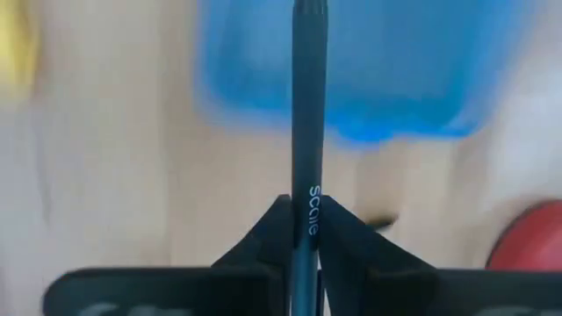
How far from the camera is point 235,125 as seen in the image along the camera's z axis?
0.196m

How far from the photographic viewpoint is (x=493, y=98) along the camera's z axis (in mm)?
258

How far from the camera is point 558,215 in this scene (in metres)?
0.274

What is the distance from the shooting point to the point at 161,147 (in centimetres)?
18.6

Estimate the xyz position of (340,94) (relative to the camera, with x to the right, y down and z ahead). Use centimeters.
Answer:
(4.7, -4.8, 21.4)

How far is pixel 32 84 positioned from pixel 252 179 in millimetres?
142

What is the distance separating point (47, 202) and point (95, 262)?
1.89 inches

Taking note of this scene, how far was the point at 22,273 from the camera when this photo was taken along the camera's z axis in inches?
6.92

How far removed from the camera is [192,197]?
7.76 inches

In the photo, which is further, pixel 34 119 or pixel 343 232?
pixel 34 119

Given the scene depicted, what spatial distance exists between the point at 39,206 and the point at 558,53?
442mm

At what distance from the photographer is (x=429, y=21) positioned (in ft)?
0.726

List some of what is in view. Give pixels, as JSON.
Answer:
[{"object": "dark pen", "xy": [306, 104]}]

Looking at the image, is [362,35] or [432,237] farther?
[432,237]

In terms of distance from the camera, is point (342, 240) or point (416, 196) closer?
point (342, 240)

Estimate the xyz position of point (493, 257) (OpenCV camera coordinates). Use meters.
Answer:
(0.222, 0.103, 0.291)

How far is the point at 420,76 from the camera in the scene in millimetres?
232

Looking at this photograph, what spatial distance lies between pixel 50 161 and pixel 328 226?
175 millimetres
